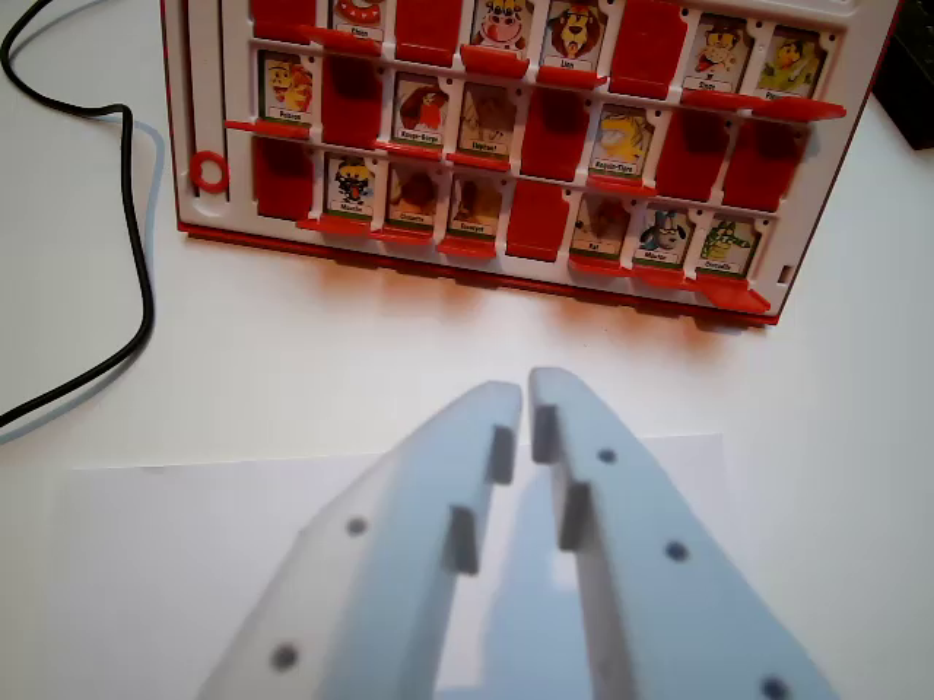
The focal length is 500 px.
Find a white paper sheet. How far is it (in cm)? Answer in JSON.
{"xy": [175, 554], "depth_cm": 20.9}
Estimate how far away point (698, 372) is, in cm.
25.0
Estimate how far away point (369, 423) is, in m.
0.235
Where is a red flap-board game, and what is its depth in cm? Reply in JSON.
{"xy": [219, 219], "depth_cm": 26.2}
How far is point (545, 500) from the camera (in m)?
0.217
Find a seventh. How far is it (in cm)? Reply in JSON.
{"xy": [664, 236], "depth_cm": 24.5}
